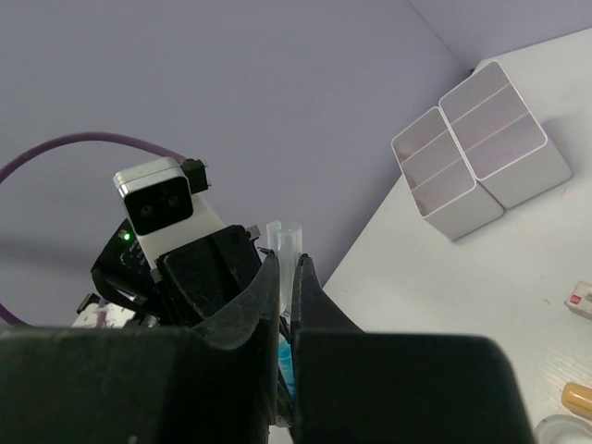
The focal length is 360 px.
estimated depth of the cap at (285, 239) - 13.8 cm
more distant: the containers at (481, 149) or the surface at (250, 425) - the containers at (481, 149)
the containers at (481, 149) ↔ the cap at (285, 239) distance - 45.4 cm
